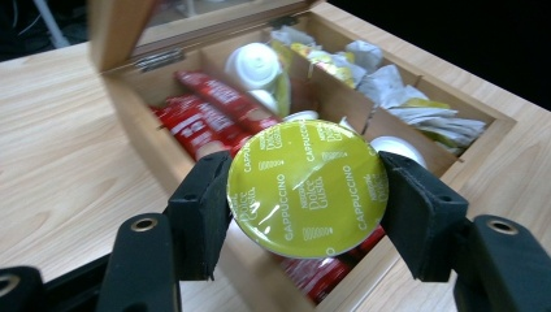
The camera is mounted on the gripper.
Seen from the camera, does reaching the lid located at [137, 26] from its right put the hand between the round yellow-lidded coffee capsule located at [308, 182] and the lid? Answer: yes
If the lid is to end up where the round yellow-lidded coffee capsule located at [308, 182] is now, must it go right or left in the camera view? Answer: right
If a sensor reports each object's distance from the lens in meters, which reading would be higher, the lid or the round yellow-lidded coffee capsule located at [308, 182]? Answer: the lid
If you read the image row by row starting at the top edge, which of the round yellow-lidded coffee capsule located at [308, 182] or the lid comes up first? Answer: the lid
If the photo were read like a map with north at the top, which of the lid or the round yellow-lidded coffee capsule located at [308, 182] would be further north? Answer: the lid
